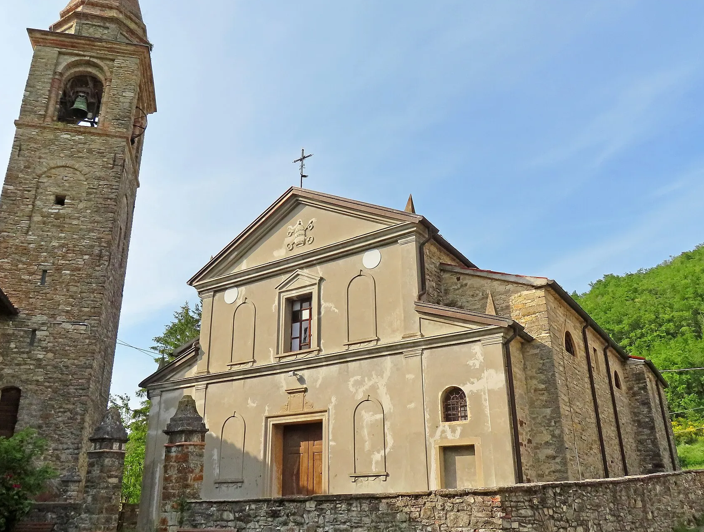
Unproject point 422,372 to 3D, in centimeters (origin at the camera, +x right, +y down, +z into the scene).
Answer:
(158, 238, 1342)

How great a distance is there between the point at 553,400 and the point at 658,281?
142 feet

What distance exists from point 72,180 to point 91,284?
3740 millimetres

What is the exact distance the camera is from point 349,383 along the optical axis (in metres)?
14.4

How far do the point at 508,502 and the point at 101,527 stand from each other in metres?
8.89

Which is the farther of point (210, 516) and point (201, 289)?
point (201, 289)

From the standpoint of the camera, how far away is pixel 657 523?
1123cm

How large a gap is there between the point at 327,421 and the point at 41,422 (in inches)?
322

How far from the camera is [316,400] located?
48.6ft

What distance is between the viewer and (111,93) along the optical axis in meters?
21.0

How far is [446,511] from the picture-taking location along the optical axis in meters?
8.00

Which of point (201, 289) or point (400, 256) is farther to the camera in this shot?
point (201, 289)

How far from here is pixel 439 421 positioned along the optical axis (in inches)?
506

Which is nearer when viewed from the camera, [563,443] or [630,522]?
[630,522]

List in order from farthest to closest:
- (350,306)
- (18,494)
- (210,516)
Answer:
(350,306)
(18,494)
(210,516)

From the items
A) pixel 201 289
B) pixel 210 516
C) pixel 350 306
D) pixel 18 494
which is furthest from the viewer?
pixel 201 289

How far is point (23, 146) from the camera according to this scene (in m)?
19.6

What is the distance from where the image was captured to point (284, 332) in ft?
53.2

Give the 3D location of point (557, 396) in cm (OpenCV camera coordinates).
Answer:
(450, 285, 1312)

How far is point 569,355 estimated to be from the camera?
1536cm

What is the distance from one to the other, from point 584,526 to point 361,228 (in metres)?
8.98

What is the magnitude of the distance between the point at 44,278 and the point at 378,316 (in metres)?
10.6

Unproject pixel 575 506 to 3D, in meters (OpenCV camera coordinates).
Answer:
(3.32, 3.58, 8.95)
